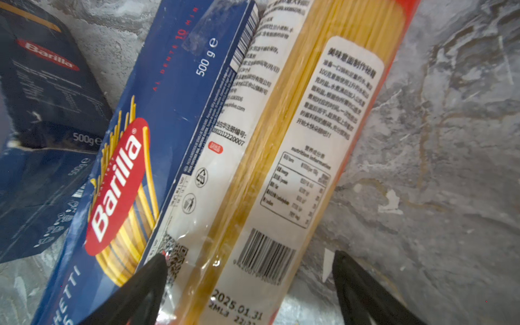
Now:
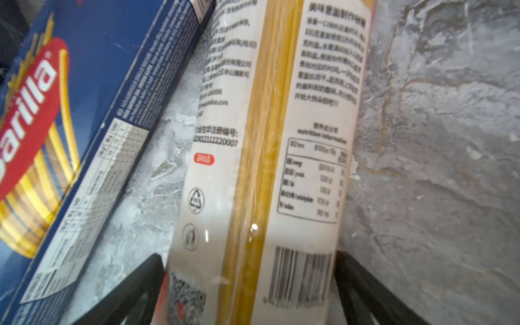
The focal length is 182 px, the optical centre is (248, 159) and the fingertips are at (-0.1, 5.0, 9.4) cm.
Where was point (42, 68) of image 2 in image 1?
[131, 141]
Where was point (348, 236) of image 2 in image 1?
[397, 270]
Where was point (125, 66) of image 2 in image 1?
[190, 133]
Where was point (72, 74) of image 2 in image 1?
[152, 145]
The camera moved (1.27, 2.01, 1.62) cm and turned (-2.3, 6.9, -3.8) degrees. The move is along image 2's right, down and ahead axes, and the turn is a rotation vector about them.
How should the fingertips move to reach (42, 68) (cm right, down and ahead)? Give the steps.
Match in image 1: (131, 141)
Lens distortion: small
Without the rotation = (131, 141) rotated by (2.3, -6.9, 3.8) degrees = (98, 122)
Disparity in x = 98 - 42 = 56 px
Pixels from centre = 98 - 248 = -150 px
Depth = (focal length · move right - pixels from centre · move ahead) / disparity = (182 · 1.27 - (-150) · 1.62) / 56 = (231.14 - (-243)) / 56 = 474.14 / 56 = 8.5 cm
Right of the camera ≈ -9.6 cm
Down from the camera ≈ -4.0 cm
Offset = (right, down, depth) - fingertips = (-9.6, -4.0, 8.5) - (-0.1, 5.0, 9.4) = (-9.5, -9.0, -0.9) cm
If I closed now, would that point be between the fingertips? no
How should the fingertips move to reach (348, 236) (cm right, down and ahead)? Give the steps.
Match in image 1: (397, 270)
Lens distortion: small, but non-square pixels can throw off triangulation
Estimated depth ≈ 9.8 cm
Right of the camera ≈ 5.5 cm
Down from the camera ≈ 3.9 cm
Offset = (right, down, depth) - fingertips = (5.5, 3.9, 9.8) - (-0.1, 5.0, 9.4) = (5.6, -1.1, 0.4) cm
If I closed now, would that point be between the fingertips? no
